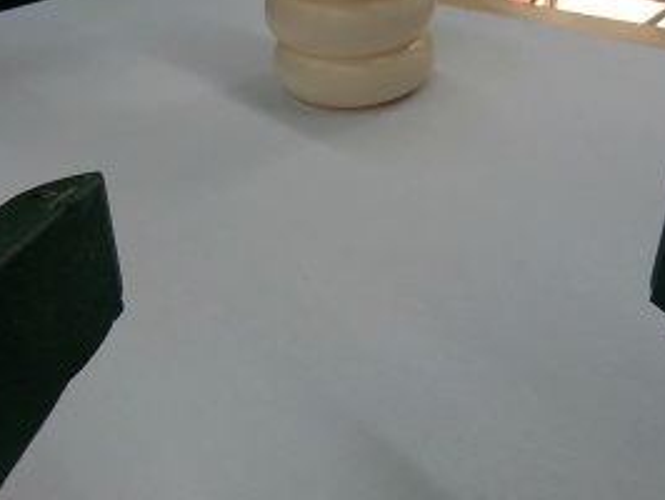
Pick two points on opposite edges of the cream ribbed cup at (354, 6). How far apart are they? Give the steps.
Real size ≈ 9.6 cm
Edge pixels: (266, 6), (433, 6)
Apparent size = 433 - 266 = 167 px
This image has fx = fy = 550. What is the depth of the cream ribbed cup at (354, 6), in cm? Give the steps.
Depth = focal length * real size / apparent size = 550 * 9.6 / 167 = 31.6 cm
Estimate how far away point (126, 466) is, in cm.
16.0
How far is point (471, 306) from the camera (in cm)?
19.9
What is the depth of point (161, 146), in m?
0.31
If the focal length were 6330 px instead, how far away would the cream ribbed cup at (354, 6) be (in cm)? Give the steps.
Depth = focal length * real size / apparent size = 6330 * 9.6 / 167 = 363.9 cm
